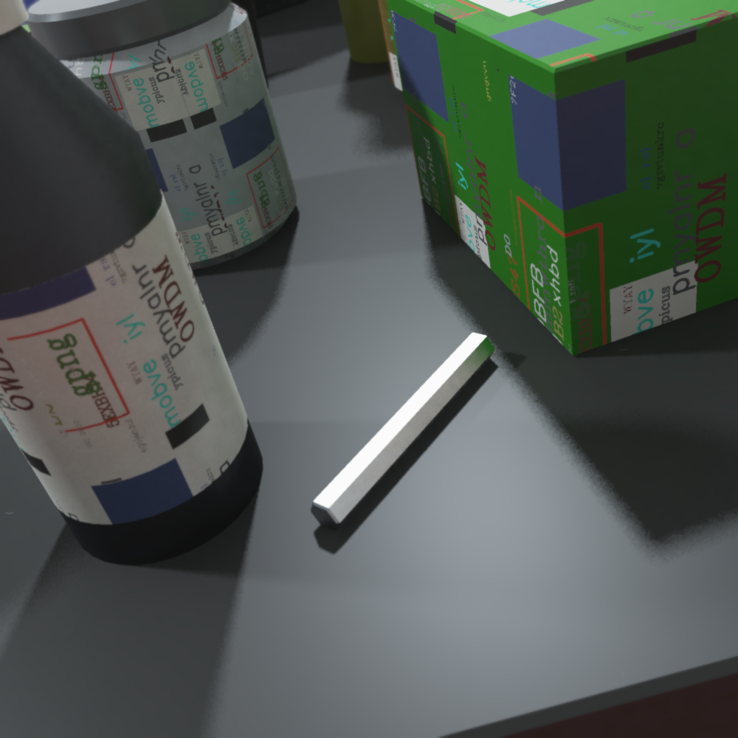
depth of the jar at pixel (x=184, y=110)
Give it in centimeters. Roughly is fine.
Answer: About 28 cm
depth of the spot at (x=212, y=204)
Give it in centimeters. Roughly is fine.
Answer: About 30 cm
depth of the spot at (x=438, y=306)
Give it in centimeters. Roughly is fine.
Answer: About 26 cm
